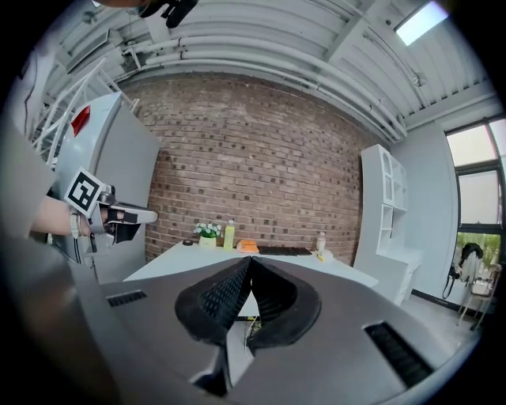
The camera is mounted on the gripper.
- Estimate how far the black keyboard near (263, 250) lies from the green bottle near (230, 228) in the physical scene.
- roughly 303 mm
